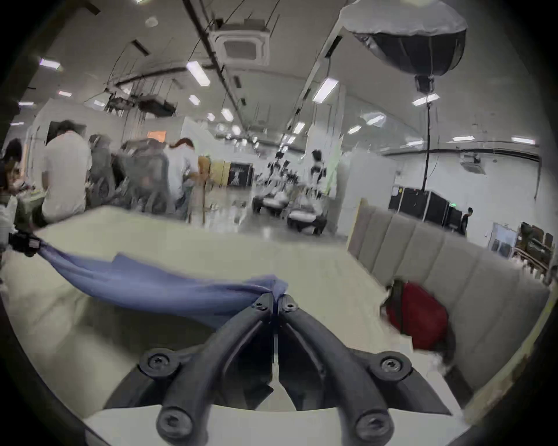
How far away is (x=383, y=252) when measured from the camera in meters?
0.688

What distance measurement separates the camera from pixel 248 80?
4.980 m

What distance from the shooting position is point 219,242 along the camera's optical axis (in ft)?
2.657

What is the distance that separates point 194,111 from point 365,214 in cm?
830.1

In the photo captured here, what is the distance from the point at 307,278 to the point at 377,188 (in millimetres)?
2821

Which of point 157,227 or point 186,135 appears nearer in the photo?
point 157,227

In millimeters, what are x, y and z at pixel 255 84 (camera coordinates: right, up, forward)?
(-961, 5698, 5177)

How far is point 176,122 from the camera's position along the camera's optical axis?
16.821 feet

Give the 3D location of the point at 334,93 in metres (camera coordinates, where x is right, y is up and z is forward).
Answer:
(2.028, 4.785, 4.660)

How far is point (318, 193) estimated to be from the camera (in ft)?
9.474

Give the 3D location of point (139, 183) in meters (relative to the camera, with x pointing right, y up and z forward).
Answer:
(-1.009, 0.284, 0.894)

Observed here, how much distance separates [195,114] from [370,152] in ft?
24.457

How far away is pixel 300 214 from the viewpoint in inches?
112.37

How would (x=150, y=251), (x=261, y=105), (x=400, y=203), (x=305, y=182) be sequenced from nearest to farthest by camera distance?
(x=150, y=251) → (x=305, y=182) → (x=400, y=203) → (x=261, y=105)

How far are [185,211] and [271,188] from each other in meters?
2.545

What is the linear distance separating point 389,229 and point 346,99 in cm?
691.0

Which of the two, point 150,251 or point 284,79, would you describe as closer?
point 150,251

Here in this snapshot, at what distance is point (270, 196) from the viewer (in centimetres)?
388.0

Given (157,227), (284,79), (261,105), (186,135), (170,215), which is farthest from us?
(261,105)

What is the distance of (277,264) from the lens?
71.8 centimetres

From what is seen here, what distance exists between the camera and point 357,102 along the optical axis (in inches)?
198.08

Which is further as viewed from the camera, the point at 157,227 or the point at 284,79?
the point at 284,79

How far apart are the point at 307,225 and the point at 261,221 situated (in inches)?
35.48
